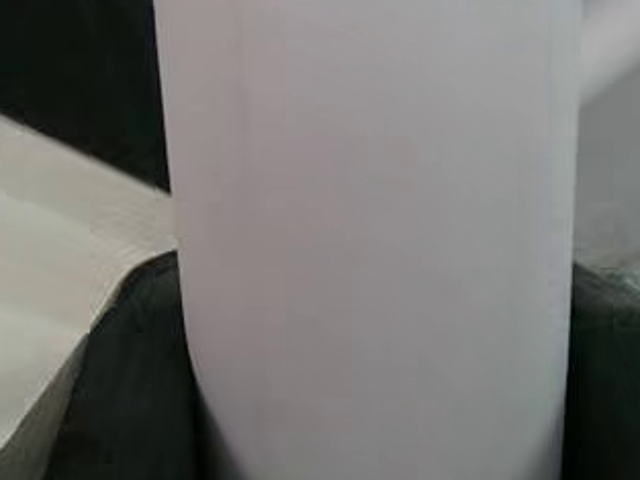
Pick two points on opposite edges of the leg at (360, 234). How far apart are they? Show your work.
Real size ~ 3.2 cm
Opposite edges: (178, 234), (571, 234)
Size in pixels = 571 - 178 = 393 px
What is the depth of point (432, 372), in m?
0.061
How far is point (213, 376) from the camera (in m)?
0.068
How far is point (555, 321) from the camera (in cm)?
6.6
